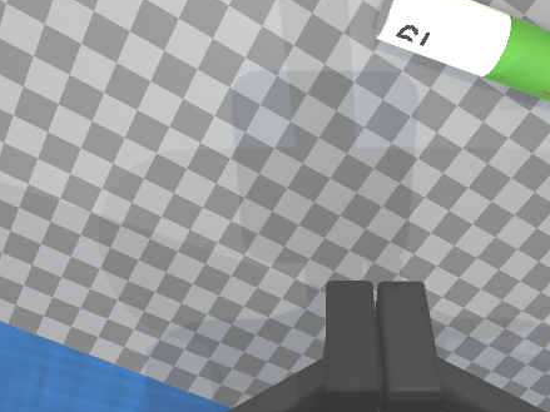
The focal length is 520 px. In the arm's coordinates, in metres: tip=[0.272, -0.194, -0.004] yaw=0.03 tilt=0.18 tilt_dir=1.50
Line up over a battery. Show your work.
Battery: pixel (487, 43)
Where the gripper would land: (362, 232)
Gap right in the picture ≈ 0.025 m
Gap up in the picture ≈ 0.055 m
Picture right, in the arm's axes = (cos(yaw), sin(yaw)) = (cos(0.03), sin(0.03)) = (1.000, 0.030)
Picture up, in the arm's axes = (-sin(yaw), cos(yaw)) = (-0.030, 1.000)
Move = gap right · picture right + gap up · picture up = 0.025 · (1.000, 0.030) + 0.055 · (-0.030, 1.000) = (0.023, 0.056) m
Goal = tip + move = (0.272, -0.194) + (0.023, 0.056) = (0.295, -0.138) m
Length of the move = √(0.023² + 0.056²) = 0.061 m
Lined up already (within 0.02 m)? 0.061 ≥ 0.02, so no
